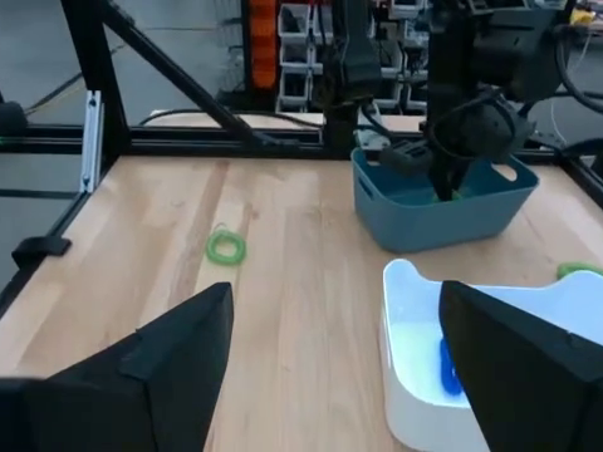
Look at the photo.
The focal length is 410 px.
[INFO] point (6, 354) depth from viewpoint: 14.4 in.
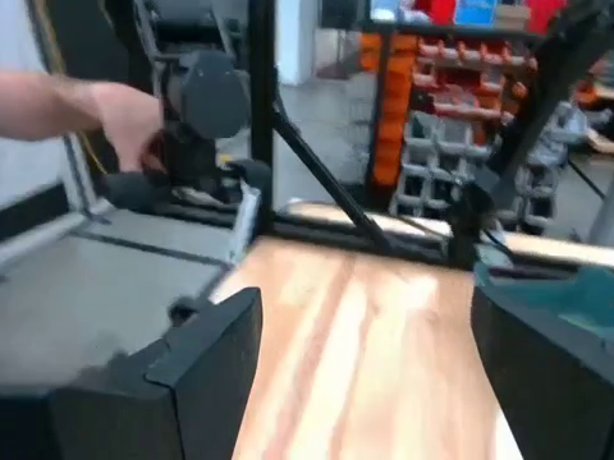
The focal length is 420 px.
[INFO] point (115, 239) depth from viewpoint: 97.4 in.
